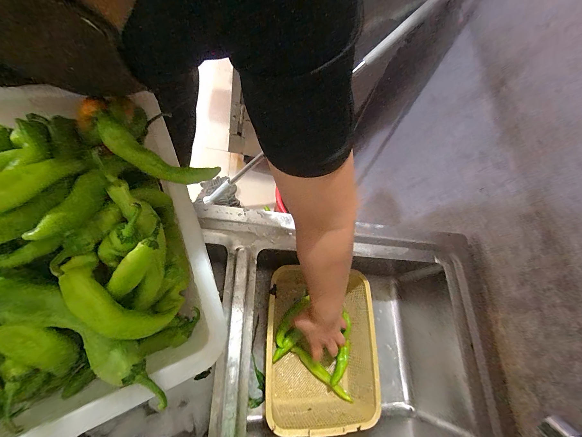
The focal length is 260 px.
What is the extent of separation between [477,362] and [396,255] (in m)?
0.24

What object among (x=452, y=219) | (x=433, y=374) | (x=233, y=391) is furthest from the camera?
(x=452, y=219)

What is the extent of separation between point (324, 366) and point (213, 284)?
16.15 inches

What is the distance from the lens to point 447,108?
0.75 meters

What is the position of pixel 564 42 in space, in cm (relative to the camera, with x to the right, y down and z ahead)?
(53.1, -34.0, 49.8)

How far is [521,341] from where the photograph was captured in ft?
1.51

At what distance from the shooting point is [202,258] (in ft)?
0.95

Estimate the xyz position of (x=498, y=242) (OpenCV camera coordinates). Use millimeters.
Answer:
(429, 49, 530)

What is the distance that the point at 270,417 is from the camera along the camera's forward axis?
436 mm

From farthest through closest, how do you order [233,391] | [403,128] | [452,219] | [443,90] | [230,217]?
[403,128], [443,90], [452,219], [230,217], [233,391]

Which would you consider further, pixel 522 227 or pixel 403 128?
pixel 403 128

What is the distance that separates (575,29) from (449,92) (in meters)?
0.28

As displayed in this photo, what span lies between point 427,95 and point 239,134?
753 millimetres

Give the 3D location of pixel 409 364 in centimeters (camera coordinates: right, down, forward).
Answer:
(28.0, 34.6, 60.8)

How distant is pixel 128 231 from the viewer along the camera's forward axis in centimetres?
23.3

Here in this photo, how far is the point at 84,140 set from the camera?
289mm

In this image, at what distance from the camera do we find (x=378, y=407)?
483 millimetres

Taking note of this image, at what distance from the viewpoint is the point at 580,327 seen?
1.289 ft

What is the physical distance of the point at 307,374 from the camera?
0.56m

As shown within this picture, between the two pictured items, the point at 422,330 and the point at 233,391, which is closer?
the point at 233,391

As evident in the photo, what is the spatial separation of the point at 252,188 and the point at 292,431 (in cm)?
109.9

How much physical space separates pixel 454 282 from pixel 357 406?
0.32 m
